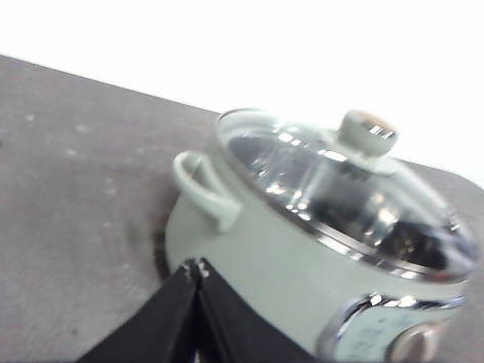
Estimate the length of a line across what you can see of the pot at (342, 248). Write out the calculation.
Physical size ≈ 21.9 cm
Edge pixels: (205, 151), (460, 305)
Size in the image = √((460 − 205)² + (305 − 151)²) = 298 px
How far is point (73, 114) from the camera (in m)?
0.650
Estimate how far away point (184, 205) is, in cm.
39.9
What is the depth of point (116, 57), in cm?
77.8
